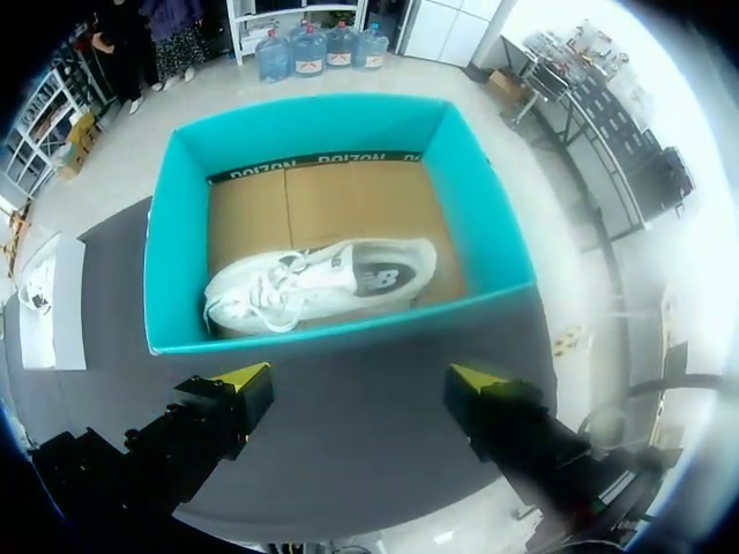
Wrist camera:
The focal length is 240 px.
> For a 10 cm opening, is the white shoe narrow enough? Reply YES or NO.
YES.
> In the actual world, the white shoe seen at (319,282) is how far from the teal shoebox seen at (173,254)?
Roughly 18.1 cm.
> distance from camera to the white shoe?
Roughly 24.0 cm.
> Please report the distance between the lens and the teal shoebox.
Roughly 22.2 cm.
